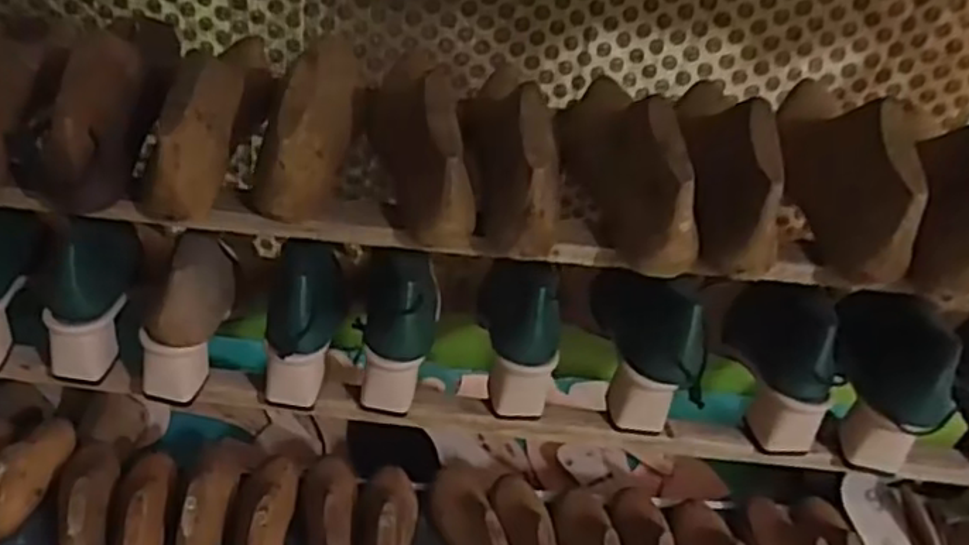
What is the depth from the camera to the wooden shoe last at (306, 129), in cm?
61.5
